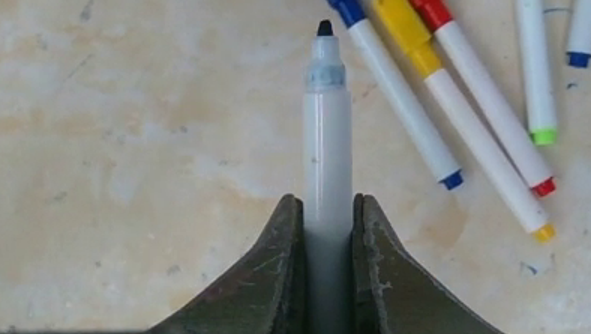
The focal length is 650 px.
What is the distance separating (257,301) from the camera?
0.288ft

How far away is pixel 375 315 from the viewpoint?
82 millimetres

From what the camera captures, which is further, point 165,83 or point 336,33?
point 165,83

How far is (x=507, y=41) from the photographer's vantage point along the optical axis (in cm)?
23.2

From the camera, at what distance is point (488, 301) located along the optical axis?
23.9 cm

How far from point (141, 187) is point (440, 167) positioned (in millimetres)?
125

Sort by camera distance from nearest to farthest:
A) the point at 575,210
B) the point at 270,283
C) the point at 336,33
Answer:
the point at 270,283 → the point at 575,210 → the point at 336,33

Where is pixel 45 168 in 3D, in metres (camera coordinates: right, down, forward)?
(-0.107, 0.000, 0.290)

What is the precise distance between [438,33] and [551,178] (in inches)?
2.60

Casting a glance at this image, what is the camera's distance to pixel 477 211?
0.238 m

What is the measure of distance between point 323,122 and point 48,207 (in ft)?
0.671

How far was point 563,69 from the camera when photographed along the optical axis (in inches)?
8.95

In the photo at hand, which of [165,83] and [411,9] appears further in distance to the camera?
[165,83]

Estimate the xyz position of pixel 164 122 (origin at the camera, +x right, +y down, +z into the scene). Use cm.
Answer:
(-5.4, -1.9, 27.4)

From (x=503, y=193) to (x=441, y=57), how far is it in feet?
0.181

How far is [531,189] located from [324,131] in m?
0.134

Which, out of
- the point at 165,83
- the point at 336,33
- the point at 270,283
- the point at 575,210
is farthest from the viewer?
the point at 165,83

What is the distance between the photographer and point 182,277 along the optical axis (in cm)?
27.4

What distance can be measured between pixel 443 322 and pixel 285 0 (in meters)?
0.198

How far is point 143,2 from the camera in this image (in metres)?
0.274

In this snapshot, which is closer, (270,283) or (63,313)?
(270,283)

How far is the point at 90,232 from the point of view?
28.5cm

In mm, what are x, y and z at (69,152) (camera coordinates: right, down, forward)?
(-96, -7, 287)
